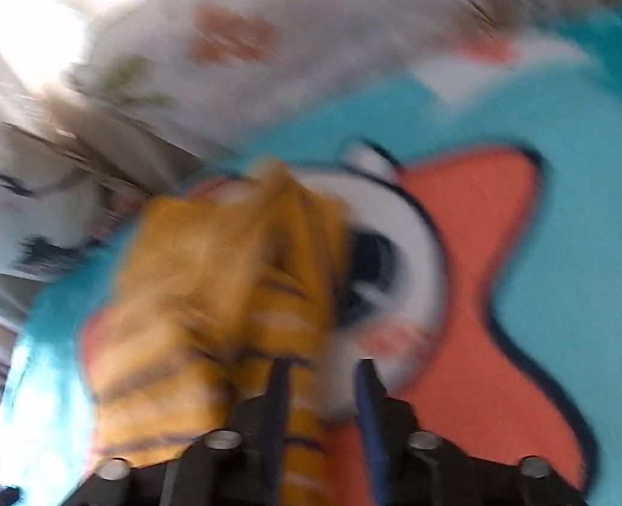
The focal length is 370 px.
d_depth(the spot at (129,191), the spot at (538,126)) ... 29 centimetres.
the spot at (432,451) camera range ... 7 centimetres.
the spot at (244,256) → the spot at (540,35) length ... 33 centimetres.
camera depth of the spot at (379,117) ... 31 centimetres.
